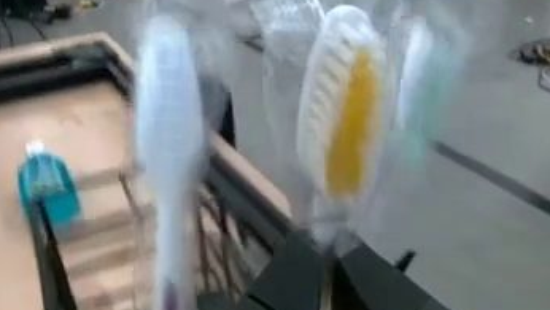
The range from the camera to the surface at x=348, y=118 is 89 millimeters.
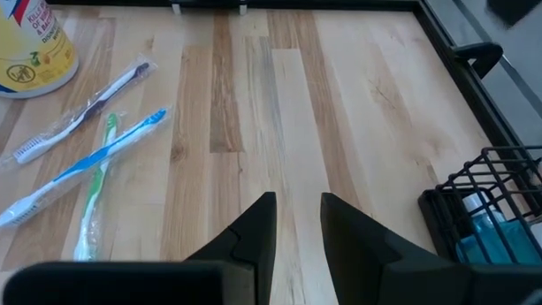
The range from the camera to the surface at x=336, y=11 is 503 millimeters.
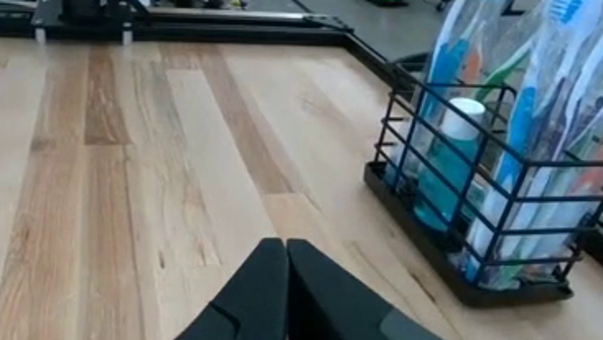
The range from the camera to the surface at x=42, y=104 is 486 millimeters.
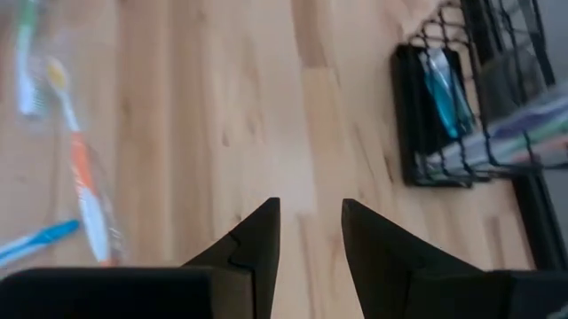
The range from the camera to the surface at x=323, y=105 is 295 millimeters.
